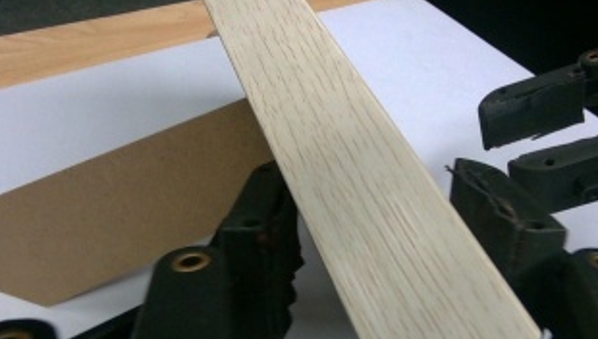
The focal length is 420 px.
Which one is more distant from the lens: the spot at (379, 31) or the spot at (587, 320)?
spot at (379, 31)

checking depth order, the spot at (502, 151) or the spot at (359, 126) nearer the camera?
spot at (359, 126)

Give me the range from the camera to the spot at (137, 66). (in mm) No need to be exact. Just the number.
359

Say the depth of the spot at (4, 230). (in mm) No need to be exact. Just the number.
210

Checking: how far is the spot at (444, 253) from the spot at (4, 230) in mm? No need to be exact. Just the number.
219

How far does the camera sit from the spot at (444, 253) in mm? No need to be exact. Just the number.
66

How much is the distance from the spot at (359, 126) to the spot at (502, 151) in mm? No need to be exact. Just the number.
309

